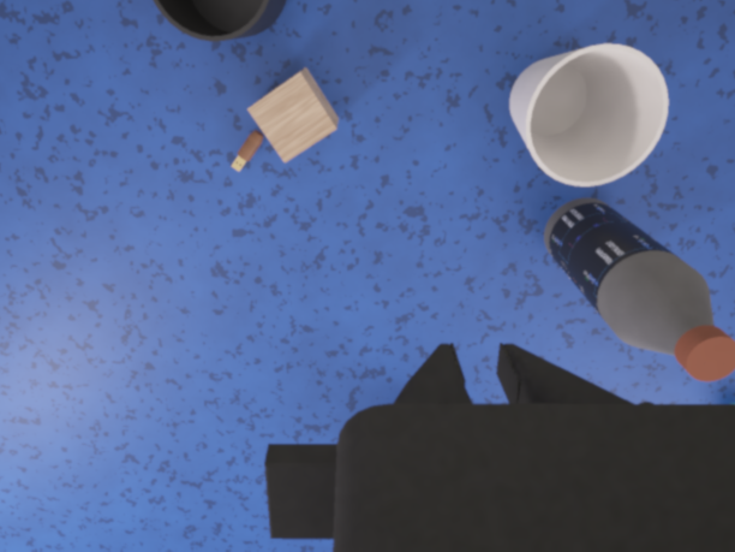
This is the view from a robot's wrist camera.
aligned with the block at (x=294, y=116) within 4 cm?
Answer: nope
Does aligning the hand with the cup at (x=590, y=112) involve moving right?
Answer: yep
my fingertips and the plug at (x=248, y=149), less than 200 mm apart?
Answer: nope
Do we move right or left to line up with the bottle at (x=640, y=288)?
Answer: Right, no doubt.
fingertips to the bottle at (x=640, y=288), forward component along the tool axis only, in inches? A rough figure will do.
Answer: 8 in.
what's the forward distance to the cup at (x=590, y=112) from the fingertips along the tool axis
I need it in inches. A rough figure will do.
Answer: The cup at (x=590, y=112): 13 in.
